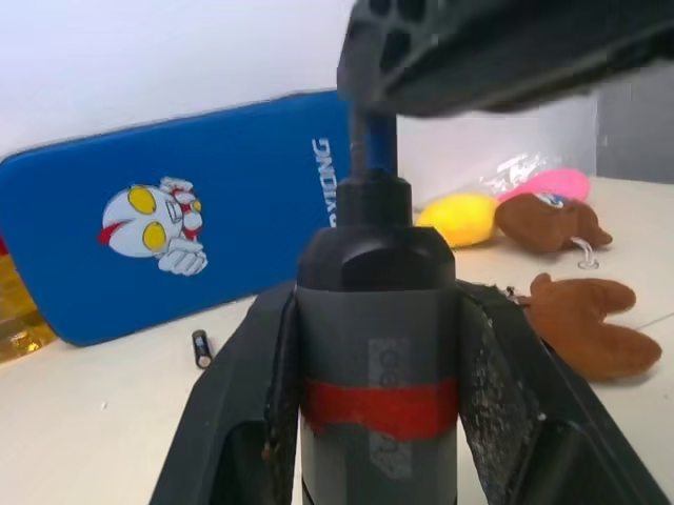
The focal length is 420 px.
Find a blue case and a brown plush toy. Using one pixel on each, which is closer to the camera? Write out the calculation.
Blue case: pixel (137, 228), depth ≈ 39.5 cm
Brown plush toy: pixel (567, 310), depth ≈ 23.7 cm
Compare the depths: 23.7 < 39.5
Closer: brown plush toy
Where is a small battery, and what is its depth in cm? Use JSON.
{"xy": [200, 339], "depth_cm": 35.5}
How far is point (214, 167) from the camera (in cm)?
40.9
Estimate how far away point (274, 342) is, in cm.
7.3
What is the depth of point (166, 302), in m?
0.42
